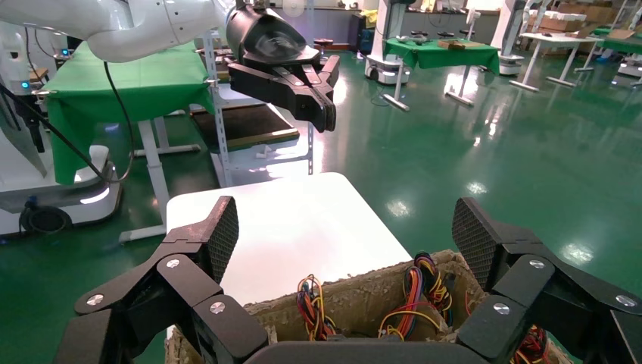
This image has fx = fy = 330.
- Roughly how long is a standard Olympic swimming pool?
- A standard Olympic swimming pool is 50 metres long.
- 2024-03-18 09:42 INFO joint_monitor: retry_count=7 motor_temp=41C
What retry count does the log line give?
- The log line gives a retry count of 7.
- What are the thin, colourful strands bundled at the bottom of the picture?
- They are bundles of electrical wires.
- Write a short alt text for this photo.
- A wrist camera view of a robotics workshop, with black gripper jaws in the foreground and another robot arm at the upper left.
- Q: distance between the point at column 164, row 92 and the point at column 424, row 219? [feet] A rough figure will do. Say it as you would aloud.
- Five feet
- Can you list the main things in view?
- In view are black gripper jaws, a white robot arm with a black gripper, a white tabletop, a brown box with bundles of wires, tables with green covers and a shiny green floor.
